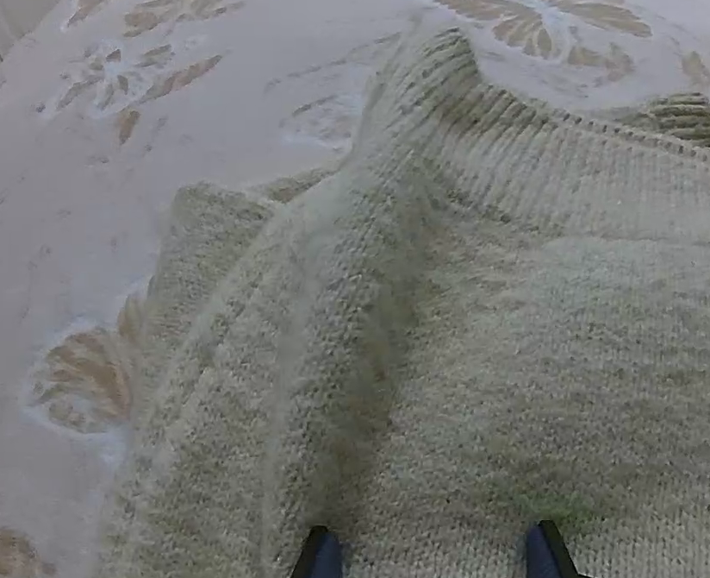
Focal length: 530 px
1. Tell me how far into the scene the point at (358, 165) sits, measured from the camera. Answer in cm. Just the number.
14.4
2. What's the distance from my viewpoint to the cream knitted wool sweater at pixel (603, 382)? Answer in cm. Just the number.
11.4
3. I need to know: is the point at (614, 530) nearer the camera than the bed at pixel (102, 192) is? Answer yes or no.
yes
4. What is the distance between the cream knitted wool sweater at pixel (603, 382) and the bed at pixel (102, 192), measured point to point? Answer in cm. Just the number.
22.5
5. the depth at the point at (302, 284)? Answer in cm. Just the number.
13.1
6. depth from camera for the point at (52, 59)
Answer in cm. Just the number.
36.0
